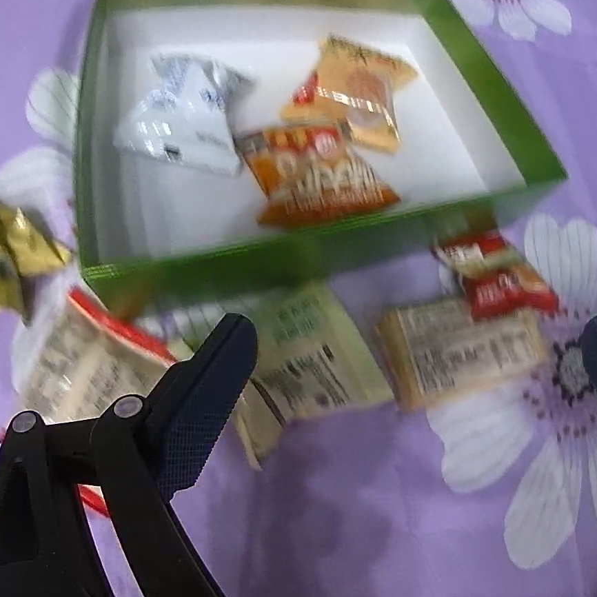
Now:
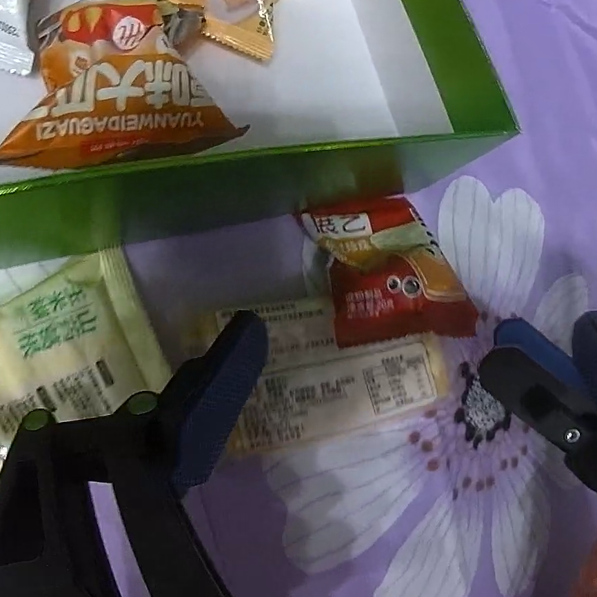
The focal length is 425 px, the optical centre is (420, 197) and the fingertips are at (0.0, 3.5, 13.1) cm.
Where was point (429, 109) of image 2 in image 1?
[506, 170]
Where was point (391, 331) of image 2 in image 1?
[506, 310]
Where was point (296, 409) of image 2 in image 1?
[451, 367]
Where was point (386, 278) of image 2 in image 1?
[499, 278]
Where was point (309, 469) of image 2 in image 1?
[460, 413]
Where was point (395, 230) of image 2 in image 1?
[497, 253]
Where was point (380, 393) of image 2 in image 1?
[502, 356]
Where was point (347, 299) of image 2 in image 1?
[478, 293]
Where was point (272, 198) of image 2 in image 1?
[417, 239]
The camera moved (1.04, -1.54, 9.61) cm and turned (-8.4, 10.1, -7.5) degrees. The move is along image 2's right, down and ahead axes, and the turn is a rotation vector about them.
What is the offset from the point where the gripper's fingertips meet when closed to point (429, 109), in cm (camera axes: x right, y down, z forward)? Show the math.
In image 1: (506, 170)
Lens distortion: too large to triangulate
Estimated depth ≈ 20.6 cm
Right of the camera = (x − centre x) × depth ÷ focal length = (429 − 420) × 20.6 ÷ 425 = 0.4 cm
Down from the camera = (y − centre y) × depth ÷ focal length = (109 − 197) × 20.6 ÷ 425 = -4.3 cm
Offset = (right, down, depth) − fingertips = (0.4, -4.3, 20.6) − (0.0, 3.5, 13.1) = (0.4, -7.8, 7.5) cm
Is that point where the fingertips would close? no
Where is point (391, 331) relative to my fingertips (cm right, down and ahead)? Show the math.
In image 1: (506, 310)
Lens distortion: small
With the camera's turn undone = (506, 310) rotated by (8.4, -10.1, 7.5) degrees = (418, 249)
Disparity in y = 249 − 331 = -82 px
Pixels from centre = 249 − 197 = 52 px
Depth = (focal length × move down − pixels from centre × move ahead) ÷ disparity = (425 × (-1.54) − 52 × 9.61) ÷ (-82) = (-654.5 − 499.72) ÷ (-82) = -1154.22 ÷ (-82) = 14.1 cm
Right of the camera ≈ -1.0 cm
Down from the camera ≈ 4.6 cm
Offset = (right, down, depth) − fingertips = (-1.0, 4.6, 14.1) − (0.0, 3.5, 13.1) = (-1.0, 1.1, 1.0) cm
Is that point where the fingertips would close? maybe
